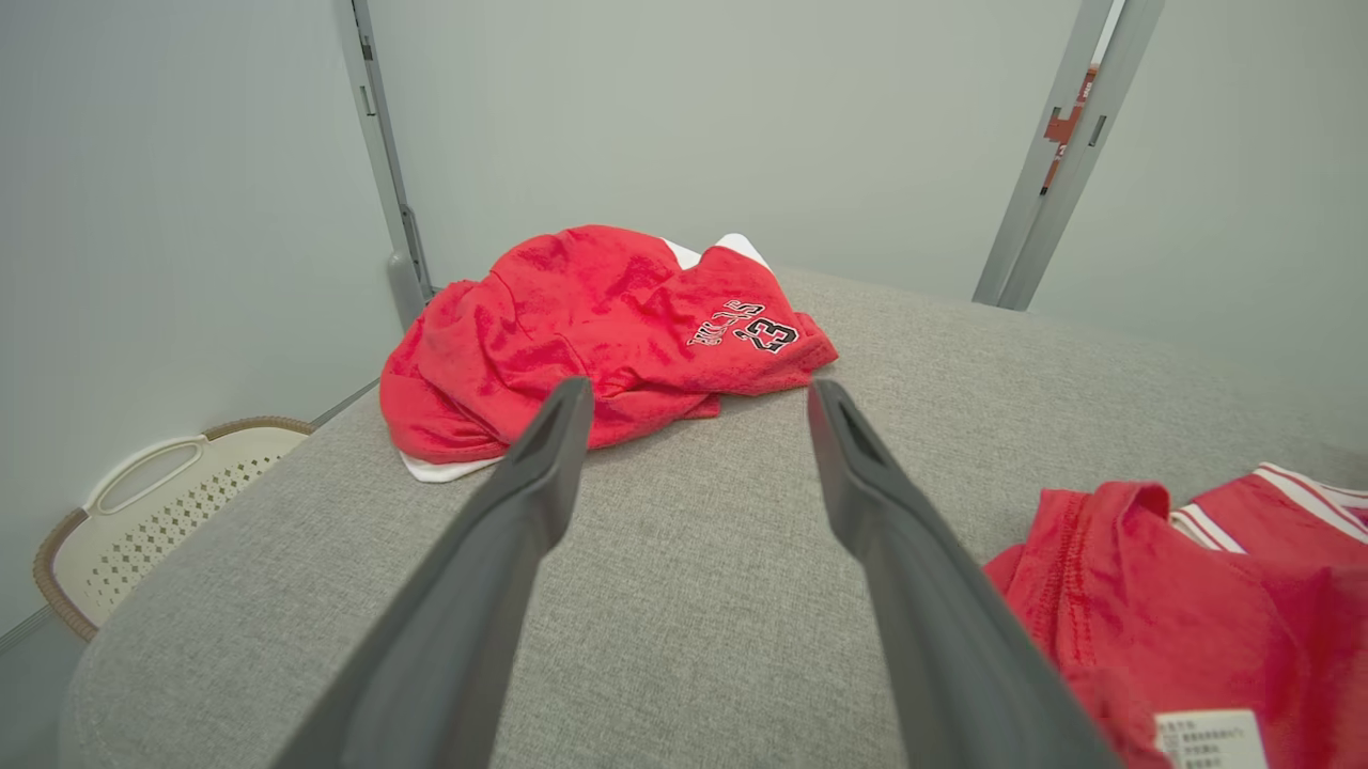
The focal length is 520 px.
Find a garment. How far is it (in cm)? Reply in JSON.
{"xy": [595, 305], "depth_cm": 37.1}
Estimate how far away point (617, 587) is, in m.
0.21
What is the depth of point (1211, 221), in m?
0.59
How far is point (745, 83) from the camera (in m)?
0.67
